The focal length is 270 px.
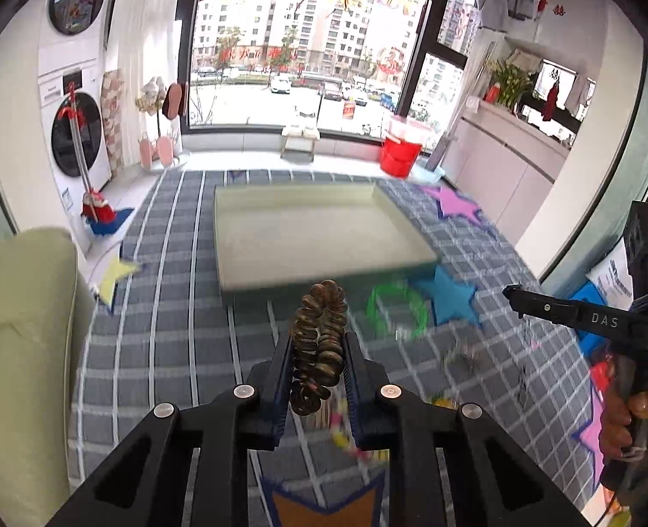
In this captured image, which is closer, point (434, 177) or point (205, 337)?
point (205, 337)

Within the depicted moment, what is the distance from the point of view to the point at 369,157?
212.5 centimetres

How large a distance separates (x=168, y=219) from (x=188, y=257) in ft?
0.307

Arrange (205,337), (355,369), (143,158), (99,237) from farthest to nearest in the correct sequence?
(143,158) → (99,237) → (205,337) → (355,369)

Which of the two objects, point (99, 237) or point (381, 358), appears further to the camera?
point (99, 237)

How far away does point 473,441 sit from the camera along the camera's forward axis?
1.85 inches

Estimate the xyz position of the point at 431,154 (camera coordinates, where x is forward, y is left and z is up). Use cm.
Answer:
(202.2, -92.2, 93.7)

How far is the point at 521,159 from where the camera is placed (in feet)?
4.251

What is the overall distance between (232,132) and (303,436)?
2.073 meters

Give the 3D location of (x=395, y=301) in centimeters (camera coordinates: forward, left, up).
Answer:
(31.9, -8.9, -4.7)

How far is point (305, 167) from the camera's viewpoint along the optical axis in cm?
179.2

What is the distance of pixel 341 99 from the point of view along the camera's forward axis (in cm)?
181.1

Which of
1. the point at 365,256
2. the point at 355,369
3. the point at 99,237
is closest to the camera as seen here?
the point at 355,369

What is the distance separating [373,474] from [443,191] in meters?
0.626

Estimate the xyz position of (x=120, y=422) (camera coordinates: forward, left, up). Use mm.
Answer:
(151, 181, -139)

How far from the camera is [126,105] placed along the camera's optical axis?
3.765 feet

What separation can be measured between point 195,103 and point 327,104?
1.033m

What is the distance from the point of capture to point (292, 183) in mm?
422

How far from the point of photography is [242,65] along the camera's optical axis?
4.842 feet

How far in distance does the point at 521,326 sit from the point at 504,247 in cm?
23.2

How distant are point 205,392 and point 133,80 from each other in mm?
1939

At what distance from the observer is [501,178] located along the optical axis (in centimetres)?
150.0

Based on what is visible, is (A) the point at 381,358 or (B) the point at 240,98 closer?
(A) the point at 381,358
